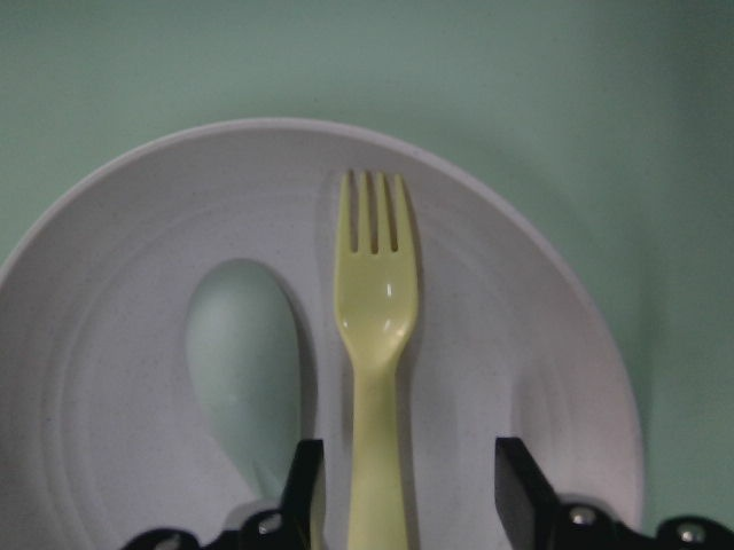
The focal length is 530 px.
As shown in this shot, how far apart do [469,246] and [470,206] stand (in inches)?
0.58

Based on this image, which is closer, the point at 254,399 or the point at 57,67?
the point at 254,399

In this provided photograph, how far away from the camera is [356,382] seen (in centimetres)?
15.8

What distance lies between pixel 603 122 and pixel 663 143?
0.019m

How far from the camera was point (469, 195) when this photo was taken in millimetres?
139

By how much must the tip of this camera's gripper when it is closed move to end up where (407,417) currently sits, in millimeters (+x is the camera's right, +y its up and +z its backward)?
(0, 14, -6)

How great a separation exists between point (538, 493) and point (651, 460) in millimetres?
66

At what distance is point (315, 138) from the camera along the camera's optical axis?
0.469 feet

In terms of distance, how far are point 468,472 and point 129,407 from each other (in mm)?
112

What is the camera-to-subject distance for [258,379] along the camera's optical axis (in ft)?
0.507

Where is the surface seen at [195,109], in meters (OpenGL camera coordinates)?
(-0.056, 0.055, -0.173)

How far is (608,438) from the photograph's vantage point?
0.478 feet

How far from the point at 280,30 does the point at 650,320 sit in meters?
0.146

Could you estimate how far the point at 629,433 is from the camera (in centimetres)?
14.1

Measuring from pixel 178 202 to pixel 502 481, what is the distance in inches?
4.85

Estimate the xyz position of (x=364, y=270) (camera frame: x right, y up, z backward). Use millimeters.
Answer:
(-1, 2, -156)

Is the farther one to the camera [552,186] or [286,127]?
[552,186]

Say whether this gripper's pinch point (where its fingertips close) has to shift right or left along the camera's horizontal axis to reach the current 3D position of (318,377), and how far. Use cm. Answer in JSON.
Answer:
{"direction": "left", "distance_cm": 2.8}

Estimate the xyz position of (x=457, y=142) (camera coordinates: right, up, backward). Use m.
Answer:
(0.027, 0.042, -0.165)

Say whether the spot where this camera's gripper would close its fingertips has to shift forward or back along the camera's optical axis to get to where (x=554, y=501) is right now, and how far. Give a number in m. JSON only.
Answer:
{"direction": "back", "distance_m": 0.042}

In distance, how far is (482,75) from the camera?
0.533 ft

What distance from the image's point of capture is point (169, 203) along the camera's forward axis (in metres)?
0.159

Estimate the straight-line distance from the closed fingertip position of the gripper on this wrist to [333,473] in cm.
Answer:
2.7

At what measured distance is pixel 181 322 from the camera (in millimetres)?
172

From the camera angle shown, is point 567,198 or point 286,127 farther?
point 567,198
